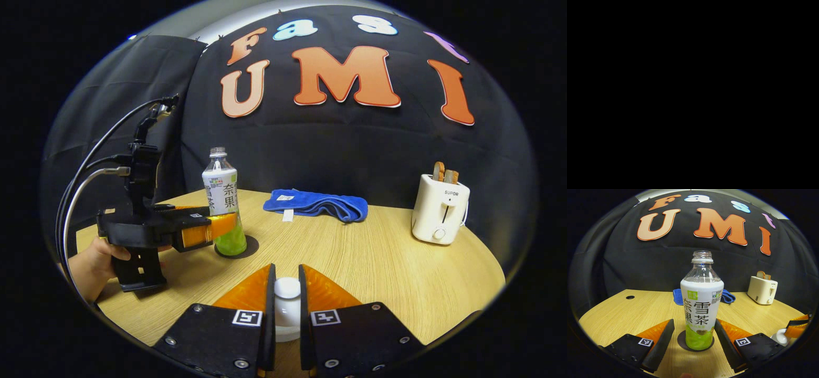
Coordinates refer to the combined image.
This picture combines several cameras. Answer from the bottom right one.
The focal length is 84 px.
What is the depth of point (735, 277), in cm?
51.2
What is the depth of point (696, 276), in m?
0.10
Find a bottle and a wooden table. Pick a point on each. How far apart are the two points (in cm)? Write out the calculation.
Bottle: at (701, 312), depth ≈ 9.8 cm
Wooden table: at (635, 312), depth ≈ 25.2 cm
Gap in the image plane ≈ 24.4 cm
Depth gap = 25.2 - 9.8 = 15.4 cm
Total distance = √(gap in the image plane² + depth gap²) = √(24.4² + 15.4²) = 28.9 cm
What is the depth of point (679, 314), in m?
0.28
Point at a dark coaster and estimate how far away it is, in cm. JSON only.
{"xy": [681, 342], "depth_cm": 14.5}
